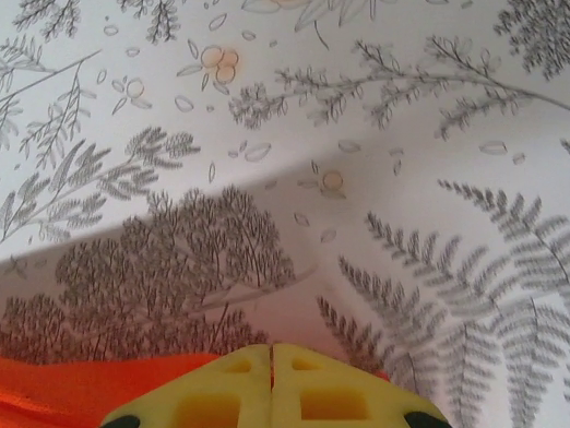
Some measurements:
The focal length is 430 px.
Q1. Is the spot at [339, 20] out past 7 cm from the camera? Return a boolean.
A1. true

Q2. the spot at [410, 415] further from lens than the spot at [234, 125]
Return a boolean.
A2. false

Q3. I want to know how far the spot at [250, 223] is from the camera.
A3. ~17.3 cm

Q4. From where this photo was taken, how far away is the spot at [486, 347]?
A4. ~15.8 cm

